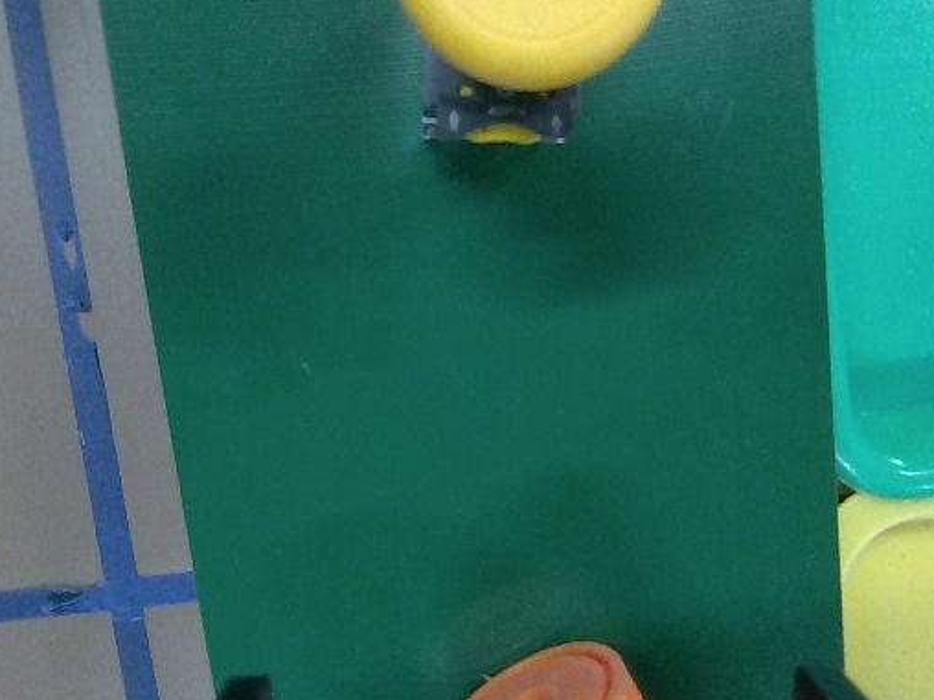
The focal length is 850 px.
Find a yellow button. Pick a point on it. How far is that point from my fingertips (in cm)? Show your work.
Where the fingertips would meet: pixel (528, 694), depth ≈ 16.0 cm
Yellow button: pixel (524, 15), depth ≈ 12.3 cm
Forward = object depth − fingertip depth = 12.3 − 16.0 = -3.7 cm
Right of the fingertips ≈ -0.3 cm
Down from the fingertips ≈ -11.1 cm
Distance = √(forward² + right² + down²) = √((-3.7)² + (-0.3)² + (-11.1)²) = 11.7 cm
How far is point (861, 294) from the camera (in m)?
0.259
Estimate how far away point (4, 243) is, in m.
0.249
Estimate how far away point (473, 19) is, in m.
0.123
